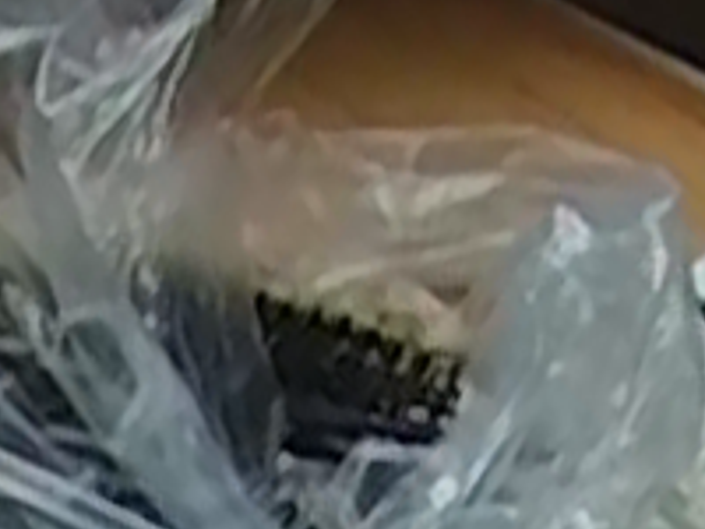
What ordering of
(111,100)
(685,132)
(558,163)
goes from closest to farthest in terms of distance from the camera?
(111,100) < (558,163) < (685,132)

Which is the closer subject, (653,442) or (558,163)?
(653,442)

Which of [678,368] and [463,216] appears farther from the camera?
[463,216]

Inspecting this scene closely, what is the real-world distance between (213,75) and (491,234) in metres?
0.098

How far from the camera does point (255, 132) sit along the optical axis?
2.034 ft

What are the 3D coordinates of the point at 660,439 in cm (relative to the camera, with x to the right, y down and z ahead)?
(6.3, 3.6, 48.9)

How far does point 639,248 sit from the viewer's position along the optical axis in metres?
0.497

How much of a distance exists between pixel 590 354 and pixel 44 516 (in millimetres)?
115

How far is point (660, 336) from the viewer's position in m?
0.484

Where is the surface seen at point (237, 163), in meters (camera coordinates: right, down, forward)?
(-0.029, -0.026, 0.606)

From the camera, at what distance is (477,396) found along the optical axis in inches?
19.41

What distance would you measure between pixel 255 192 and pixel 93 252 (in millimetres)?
129

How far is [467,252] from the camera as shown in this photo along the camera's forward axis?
1.849 ft

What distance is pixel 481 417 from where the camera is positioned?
0.482m

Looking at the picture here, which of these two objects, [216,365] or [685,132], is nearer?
[216,365]

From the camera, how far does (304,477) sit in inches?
19.23

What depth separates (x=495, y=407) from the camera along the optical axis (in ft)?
1.564

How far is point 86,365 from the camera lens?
0.488 m

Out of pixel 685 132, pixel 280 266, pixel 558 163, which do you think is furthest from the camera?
pixel 685 132

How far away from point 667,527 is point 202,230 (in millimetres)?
161

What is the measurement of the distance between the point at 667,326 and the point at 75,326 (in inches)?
4.79

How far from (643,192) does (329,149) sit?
115mm

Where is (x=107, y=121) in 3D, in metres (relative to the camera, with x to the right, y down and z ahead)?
(-0.049, -0.029, 0.472)
